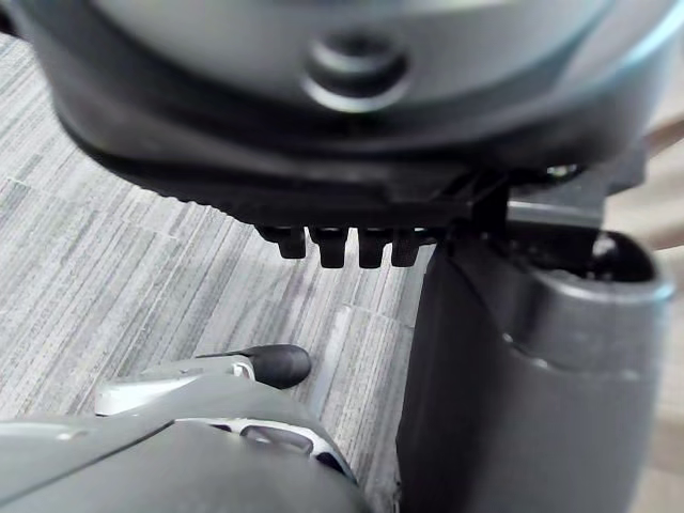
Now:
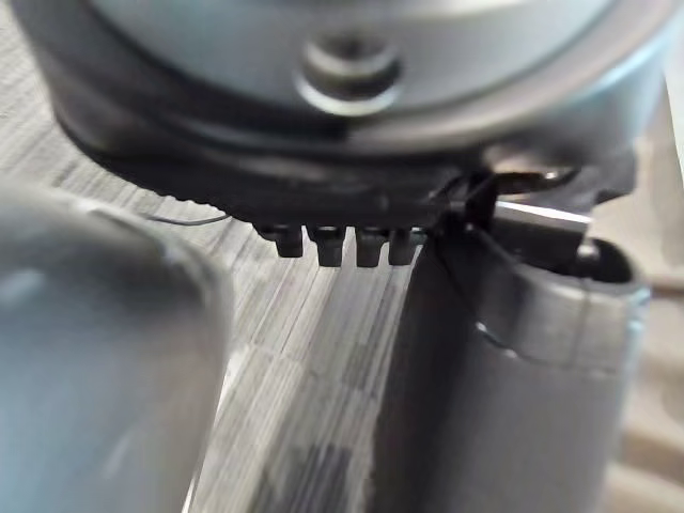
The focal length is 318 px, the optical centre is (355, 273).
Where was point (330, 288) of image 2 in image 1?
hidden
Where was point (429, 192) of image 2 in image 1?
on the gripper
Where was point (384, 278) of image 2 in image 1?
hidden
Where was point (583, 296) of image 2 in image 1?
moved
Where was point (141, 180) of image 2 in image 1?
on the gripper
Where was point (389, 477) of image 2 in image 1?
on the gripper
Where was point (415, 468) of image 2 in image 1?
on the gripper
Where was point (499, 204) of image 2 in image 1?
moved
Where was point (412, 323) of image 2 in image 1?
on the gripper
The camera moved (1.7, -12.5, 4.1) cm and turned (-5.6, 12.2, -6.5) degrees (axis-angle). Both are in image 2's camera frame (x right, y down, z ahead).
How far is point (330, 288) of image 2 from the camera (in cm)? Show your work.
Same point in image 1: hidden, so can't triangulate
Estimated depth ≈ 67.0 cm
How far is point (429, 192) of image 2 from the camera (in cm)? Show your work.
Same point in image 1: it moves with the camera, so can't triangulate
Estimated depth ≈ 5.8 cm
